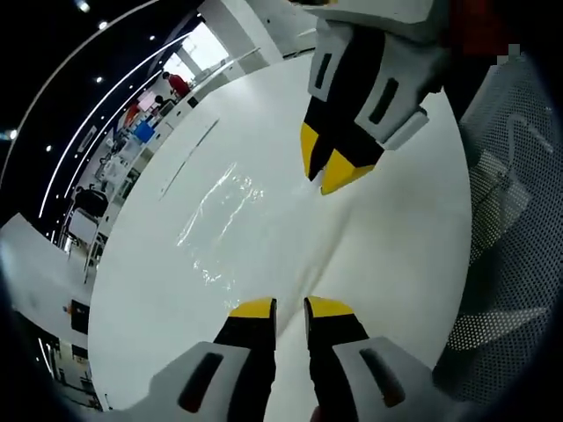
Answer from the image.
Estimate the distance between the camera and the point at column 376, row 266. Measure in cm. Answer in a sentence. The camera is 13.9cm from the point at column 376, row 266.
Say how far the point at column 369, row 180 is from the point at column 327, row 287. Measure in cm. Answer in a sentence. My estimate is 11.5cm.
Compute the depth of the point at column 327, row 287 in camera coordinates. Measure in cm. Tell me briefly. 14.9cm, roughly.
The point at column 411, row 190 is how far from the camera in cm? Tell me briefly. Approximately 15.3cm.
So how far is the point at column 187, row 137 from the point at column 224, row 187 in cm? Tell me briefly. Looks like 46.1cm.
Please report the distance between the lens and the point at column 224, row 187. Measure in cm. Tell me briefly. Depth: 29.0cm.
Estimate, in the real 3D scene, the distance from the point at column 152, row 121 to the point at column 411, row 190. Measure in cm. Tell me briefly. 548.4cm
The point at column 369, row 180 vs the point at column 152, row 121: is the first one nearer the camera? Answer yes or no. Yes
